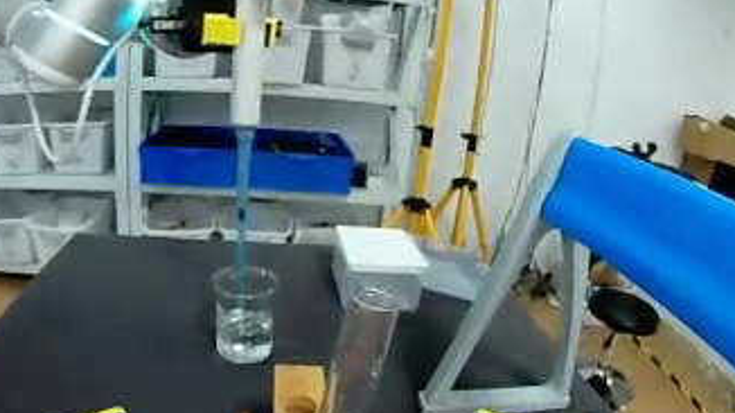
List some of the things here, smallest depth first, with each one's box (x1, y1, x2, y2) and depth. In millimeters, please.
1. glass beaker: [212, 266, 277, 366], 487 mm
2. white storage bin: [334, 226, 428, 311], 583 mm
3. black stool: [582, 287, 661, 411], 1485 mm
4. white storage bin: [320, 16, 395, 90], 1706 mm
5. blue plastic bin: [140, 126, 354, 196], 1755 mm
6. white storage bin: [45, 120, 113, 174], 1861 mm
7. white storage bin: [144, 199, 216, 239], 2174 mm

